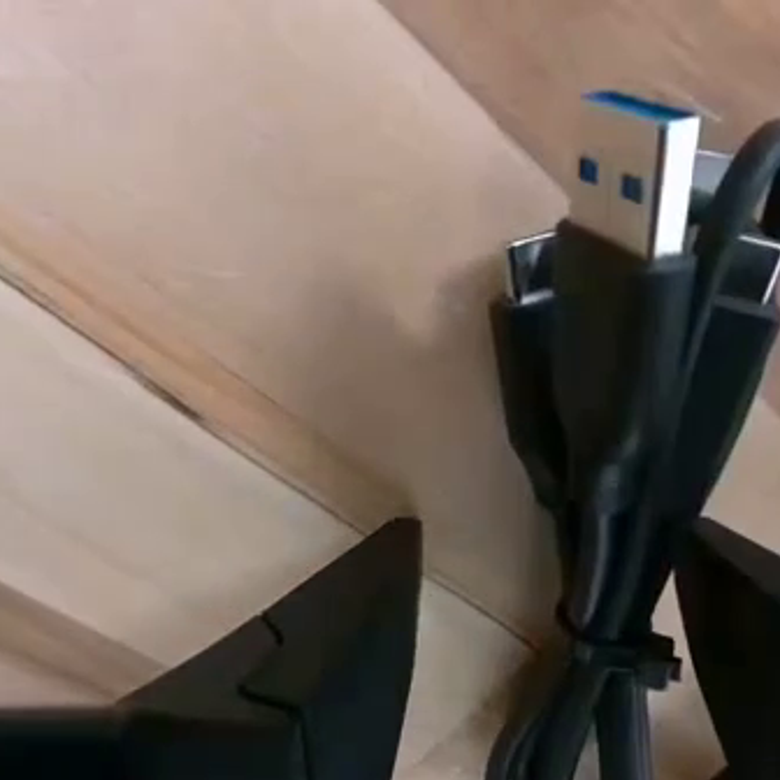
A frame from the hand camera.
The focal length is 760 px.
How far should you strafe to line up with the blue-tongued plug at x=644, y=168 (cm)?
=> 0.4 centimetres to the right
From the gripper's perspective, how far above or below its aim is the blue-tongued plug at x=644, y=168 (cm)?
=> 5.3 centimetres up
